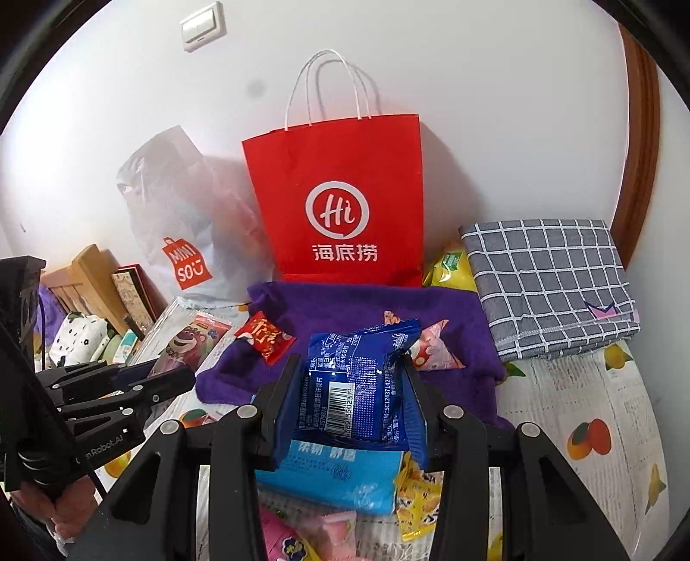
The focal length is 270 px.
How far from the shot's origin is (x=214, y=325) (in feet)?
0.618

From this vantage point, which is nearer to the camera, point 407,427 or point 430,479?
point 407,427

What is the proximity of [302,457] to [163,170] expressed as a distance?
1.267ft

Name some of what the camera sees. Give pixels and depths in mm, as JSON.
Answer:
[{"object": "light-blue packet", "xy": [336, 475], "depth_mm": 179}, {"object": "blue snack packet", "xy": [358, 380], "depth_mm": 101}, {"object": "yellow packet", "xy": [448, 268], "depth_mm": 389}, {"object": "grey checked folded cloth", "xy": [547, 285], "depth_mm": 332}]

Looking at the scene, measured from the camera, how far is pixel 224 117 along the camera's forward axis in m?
0.348

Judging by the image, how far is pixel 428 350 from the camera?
28.4cm

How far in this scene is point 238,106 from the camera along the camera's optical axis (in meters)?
0.335

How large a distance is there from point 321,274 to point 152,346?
0.354 m

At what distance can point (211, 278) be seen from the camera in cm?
39.5

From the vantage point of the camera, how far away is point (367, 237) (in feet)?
1.159

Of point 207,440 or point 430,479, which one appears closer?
point 207,440

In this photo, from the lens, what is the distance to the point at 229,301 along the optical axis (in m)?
0.446

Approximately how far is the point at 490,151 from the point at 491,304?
0.809 feet

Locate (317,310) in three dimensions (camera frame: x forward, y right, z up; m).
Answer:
(0.416, -0.053, -0.026)

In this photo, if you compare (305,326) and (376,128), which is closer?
(376,128)

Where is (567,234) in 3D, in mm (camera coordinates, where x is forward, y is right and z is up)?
(347, 384, 105)

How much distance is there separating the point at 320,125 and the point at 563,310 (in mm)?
421

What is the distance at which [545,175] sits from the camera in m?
0.338
